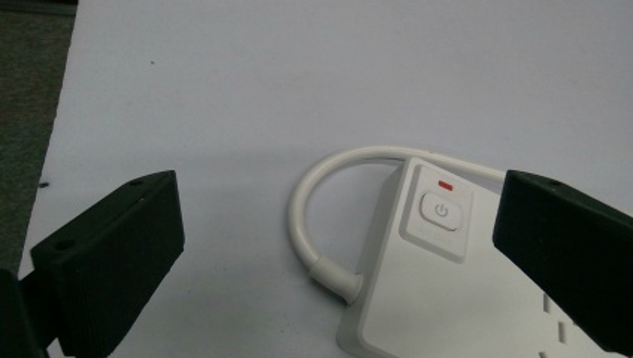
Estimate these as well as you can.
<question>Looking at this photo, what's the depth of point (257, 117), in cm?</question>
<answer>Around 17.4 centimetres.</answer>
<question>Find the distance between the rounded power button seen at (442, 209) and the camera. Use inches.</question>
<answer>About 5.4 inches.</answer>
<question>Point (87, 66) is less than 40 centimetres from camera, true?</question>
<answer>yes</answer>
